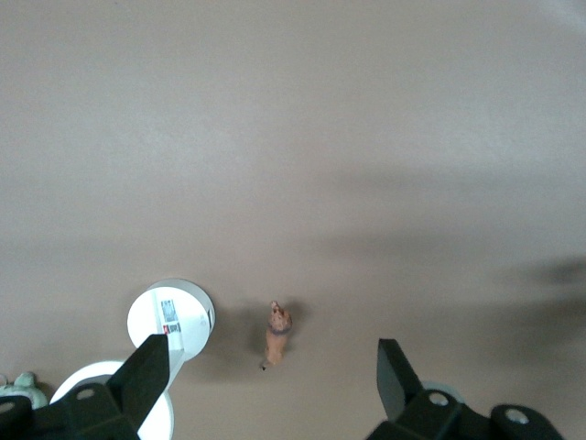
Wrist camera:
depth at the statue at column 271, row 357: 50.1 centimeters
the statue at column 271, row 357_width: 3.1 centimeters
